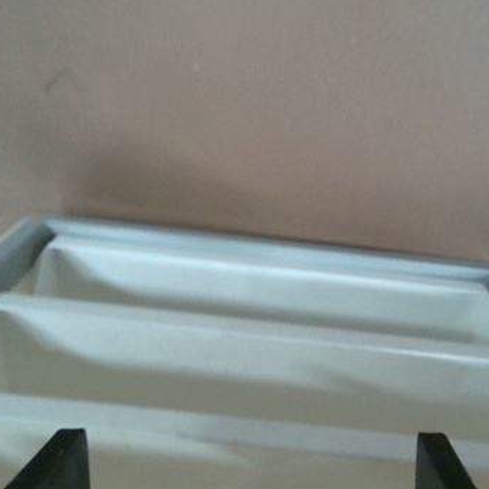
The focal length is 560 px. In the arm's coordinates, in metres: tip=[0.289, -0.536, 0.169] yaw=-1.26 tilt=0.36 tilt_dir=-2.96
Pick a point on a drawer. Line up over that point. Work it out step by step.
Drawer: pixel (241, 476)
Where the gripper would land: (283, 229)
Error right in the image ≈ -0.007 m
Error up in the image ≈ -0.023 m
Image right, in the arm's axes = (cos(yaw), sin(yaw)) = (cos(-1.26), sin(-1.26)) = (0.306, -0.952)
Image up, in the arm's axes = (-sin(yaw), cos(yaw)) = (0.952, 0.306)
Move = error right × image right + error up × image up = -0.007 × (0.306, -0.952) + (-0.023) × (0.952, 0.306) = (-0.024, 0.000) m
Goal = tip + move = (0.289, -0.536) + (-0.024, 0.000) = (0.265, -0.536) m
Distance to move = √((-0.024)² + 0.000²) = 0.024 m
Lined up before the move (within 0.02 m)? 0.024 ≥ 0.02, so no
